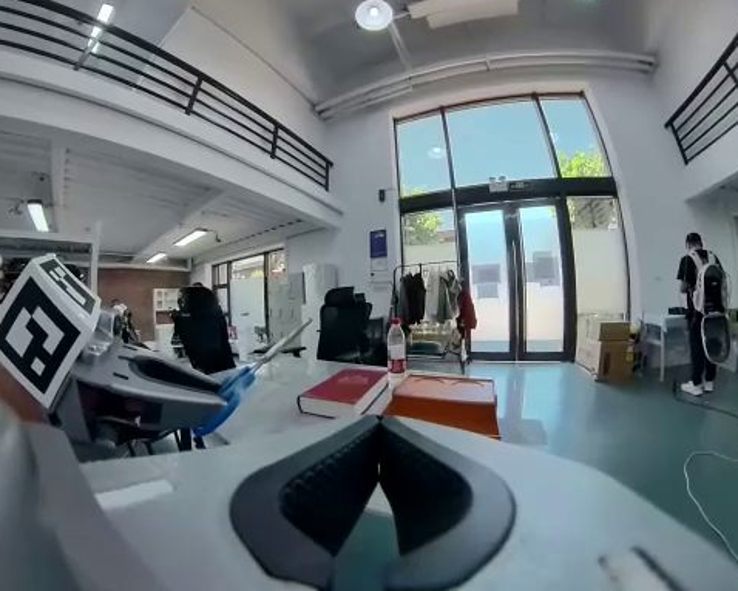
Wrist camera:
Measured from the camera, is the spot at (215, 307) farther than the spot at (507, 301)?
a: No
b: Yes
a
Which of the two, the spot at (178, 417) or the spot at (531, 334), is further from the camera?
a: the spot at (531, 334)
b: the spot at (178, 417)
a
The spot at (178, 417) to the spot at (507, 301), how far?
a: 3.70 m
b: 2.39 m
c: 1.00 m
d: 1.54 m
a
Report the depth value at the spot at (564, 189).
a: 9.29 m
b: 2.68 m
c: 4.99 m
b
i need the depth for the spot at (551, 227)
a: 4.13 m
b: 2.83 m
b
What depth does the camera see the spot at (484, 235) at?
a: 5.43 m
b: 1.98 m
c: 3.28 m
c
